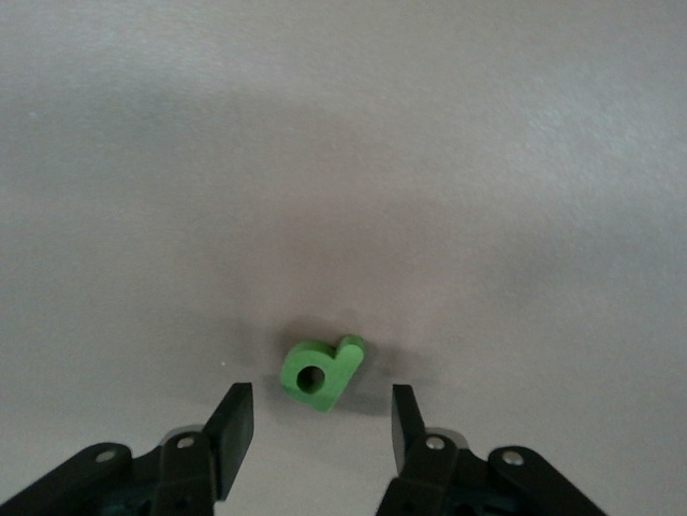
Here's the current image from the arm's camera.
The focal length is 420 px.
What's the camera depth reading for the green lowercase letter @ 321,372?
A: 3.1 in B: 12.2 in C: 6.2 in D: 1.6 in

C

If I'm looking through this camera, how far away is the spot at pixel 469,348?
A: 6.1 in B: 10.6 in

A

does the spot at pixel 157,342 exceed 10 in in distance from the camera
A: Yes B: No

B

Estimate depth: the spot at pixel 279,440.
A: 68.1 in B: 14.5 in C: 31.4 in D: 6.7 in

D

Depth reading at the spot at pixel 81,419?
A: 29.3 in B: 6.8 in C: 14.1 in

B

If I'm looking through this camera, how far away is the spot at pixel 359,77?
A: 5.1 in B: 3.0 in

A

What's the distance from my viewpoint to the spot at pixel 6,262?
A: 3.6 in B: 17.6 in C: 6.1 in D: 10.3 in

C

